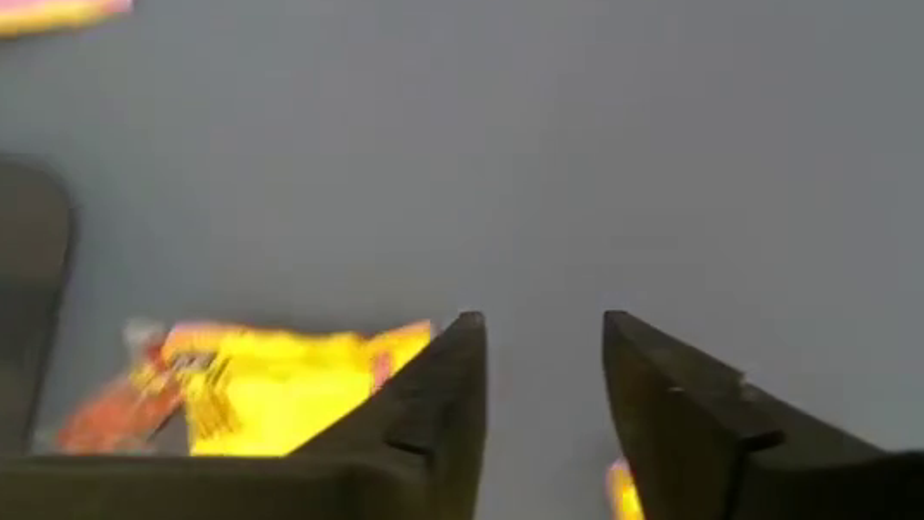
The TCP must translate sideways to align with the yellow packet near (269,390), by 76 mm left.
To aim directly at the yellow packet near (269,390), the end effector must shift, in its own camera frame, down.
